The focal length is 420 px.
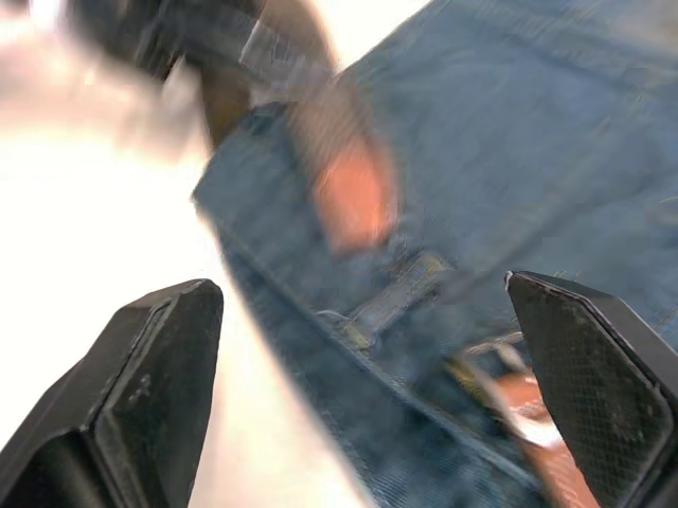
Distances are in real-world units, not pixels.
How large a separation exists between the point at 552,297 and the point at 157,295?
0.254 ft

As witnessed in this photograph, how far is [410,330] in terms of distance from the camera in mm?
168

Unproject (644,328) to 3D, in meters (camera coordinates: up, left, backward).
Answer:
(-0.013, -0.049, -0.066)

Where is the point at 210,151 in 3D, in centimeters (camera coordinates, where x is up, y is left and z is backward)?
(5.5, 7.4, -23.8)

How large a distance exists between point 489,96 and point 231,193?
16.1 cm

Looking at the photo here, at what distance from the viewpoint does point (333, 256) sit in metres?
0.190

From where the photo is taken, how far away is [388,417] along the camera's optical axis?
0.503 feet

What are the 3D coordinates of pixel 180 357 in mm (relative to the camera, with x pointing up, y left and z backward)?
(-19, 28, -73)

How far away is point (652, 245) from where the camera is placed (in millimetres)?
184

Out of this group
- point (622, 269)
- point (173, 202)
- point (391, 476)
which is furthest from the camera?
point (173, 202)

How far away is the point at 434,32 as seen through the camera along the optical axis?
28.2cm

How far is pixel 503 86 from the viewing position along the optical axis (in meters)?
0.252

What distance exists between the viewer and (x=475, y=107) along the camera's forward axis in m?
0.243

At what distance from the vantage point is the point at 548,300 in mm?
84

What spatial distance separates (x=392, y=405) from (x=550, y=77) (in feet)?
0.724

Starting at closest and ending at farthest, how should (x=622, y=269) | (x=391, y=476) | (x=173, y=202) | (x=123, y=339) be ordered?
1. (x=123, y=339)
2. (x=391, y=476)
3. (x=622, y=269)
4. (x=173, y=202)

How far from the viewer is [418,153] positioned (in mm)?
222

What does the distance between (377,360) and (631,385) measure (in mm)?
110

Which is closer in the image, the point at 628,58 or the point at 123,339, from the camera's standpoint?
the point at 123,339

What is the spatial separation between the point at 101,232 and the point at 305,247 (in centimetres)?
11.4

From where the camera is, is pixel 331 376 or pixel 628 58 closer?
pixel 331 376

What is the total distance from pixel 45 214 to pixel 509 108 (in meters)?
0.270
